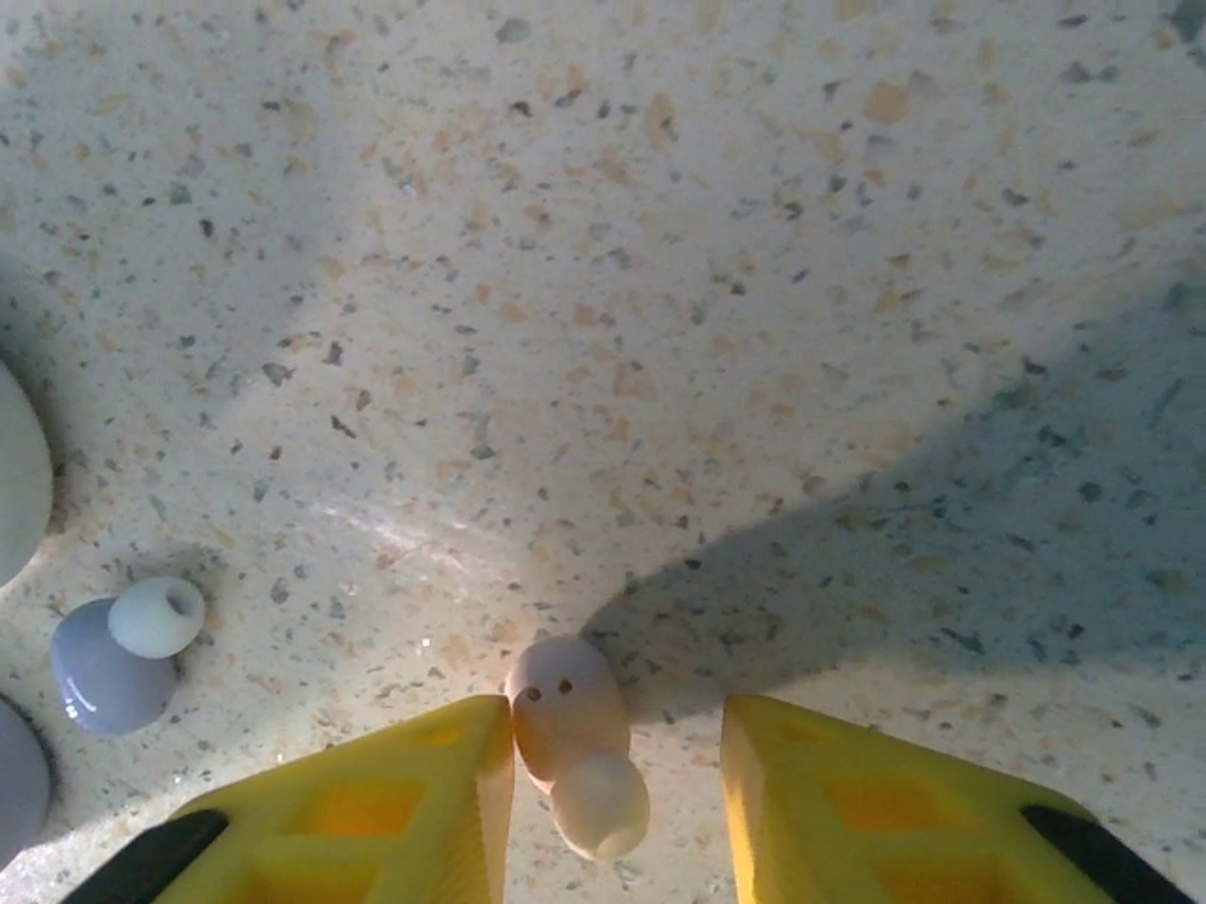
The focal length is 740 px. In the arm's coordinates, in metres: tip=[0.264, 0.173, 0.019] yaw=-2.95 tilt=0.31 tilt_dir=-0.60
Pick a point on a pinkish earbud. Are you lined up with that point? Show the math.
Pinkish earbud: pixel (562, 701)
Going straight down, the gripper lands at: (616, 733)
Gap right in the image ≈ -0.007 m
Gap up in the image ≈ 0.003 m
Image right, in the arm's axes = (cos(yaw), sin(yaw)) = (cos(-2.95), sin(-2.95)) = (-0.982, -0.190)
Image up, in the arm's axes = (-sin(yaw), cos(yaw)) = (0.190, -0.982)
Move = gap right * image right + gap up * image up = -0.007 * (-0.982, -0.190) + 0.003 * (0.190, -0.982) = (0.007, -0.002) m
Goal = tip + move = (0.264, 0.173) + (0.007, -0.002) = (0.271, 0.171) m
Distance to move = sqrt(0.007^2 + (-0.002)^2) = 0.007 m
Lined up (within 0.02 m)? 0.007 < 0.02, so yes
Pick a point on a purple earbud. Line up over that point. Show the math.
Purple earbud: pixel (104, 680)
Going straight down, the gripper lands at: (616, 733)
Gap right in the image ≈ -0.078 m
Gap up in the image ≈ -0.001 m
Image right, in the arm's axes = (cos(yaw), sin(yaw)) = (cos(-2.95), sin(-2.95)) = (-0.982, -0.190)
Image up, in the arm's axes = (-sin(yaw), cos(yaw)) = (0.190, -0.982)
Move = gap right * image right + gap up * image up = -0.078 * (-0.982, -0.190) + (-0.001) * (0.190, -0.982) = (0.076, 0.016) m
Goal = tip + move = (0.264, 0.173) + (0.076, 0.016) = (0.340, 0.189) m
Distance to move = sqrt(0.076^2 + 0.016^2) = 0.078 m
Lined up to begin with (within 0.02 m)? 0.078 >= 0.02, so no
